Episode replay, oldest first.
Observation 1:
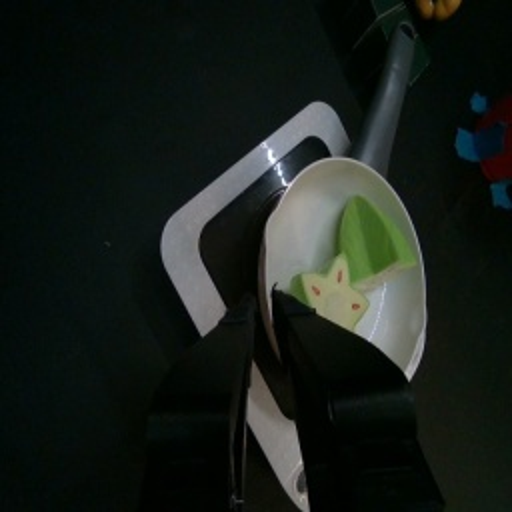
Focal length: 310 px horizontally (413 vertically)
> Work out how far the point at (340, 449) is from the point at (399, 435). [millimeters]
14 millimetres.
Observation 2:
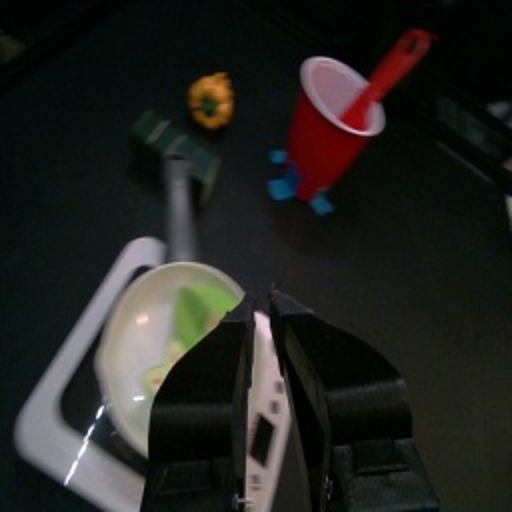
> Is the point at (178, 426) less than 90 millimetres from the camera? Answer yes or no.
Yes.
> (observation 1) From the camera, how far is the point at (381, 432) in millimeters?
71 millimetres.
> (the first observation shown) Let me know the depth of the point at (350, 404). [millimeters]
71 millimetres.
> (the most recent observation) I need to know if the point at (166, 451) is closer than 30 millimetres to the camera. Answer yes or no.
No.
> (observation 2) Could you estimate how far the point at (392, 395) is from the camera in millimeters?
72 millimetres.
